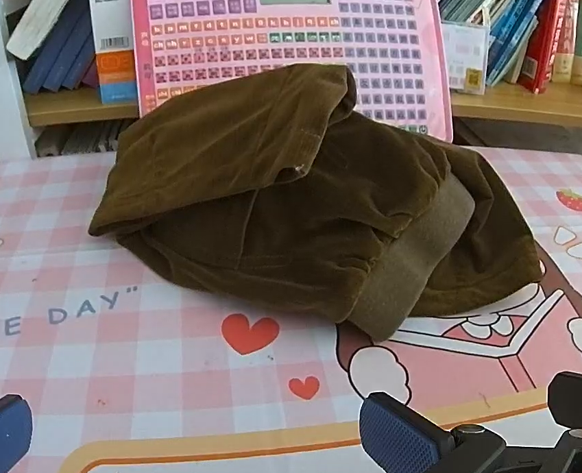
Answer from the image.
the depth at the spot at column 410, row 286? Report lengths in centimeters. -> 29.0
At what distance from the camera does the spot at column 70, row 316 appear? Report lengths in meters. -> 0.298
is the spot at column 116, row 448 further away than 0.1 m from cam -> yes
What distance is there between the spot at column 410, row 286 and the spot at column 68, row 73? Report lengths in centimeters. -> 44.4
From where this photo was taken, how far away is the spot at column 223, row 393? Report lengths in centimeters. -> 26.0
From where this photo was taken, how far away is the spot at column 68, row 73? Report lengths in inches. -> 20.5
